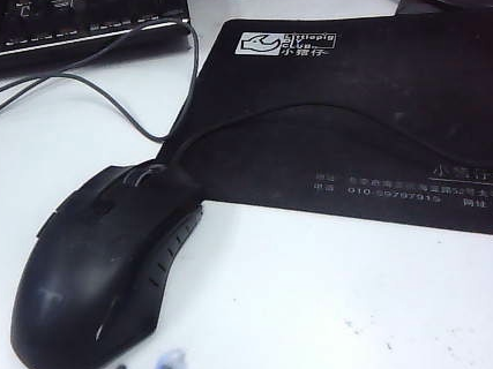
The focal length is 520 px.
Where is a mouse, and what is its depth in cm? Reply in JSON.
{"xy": [91, 284], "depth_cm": 21.9}
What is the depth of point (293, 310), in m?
0.233
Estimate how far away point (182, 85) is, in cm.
37.6
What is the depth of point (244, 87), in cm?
36.6
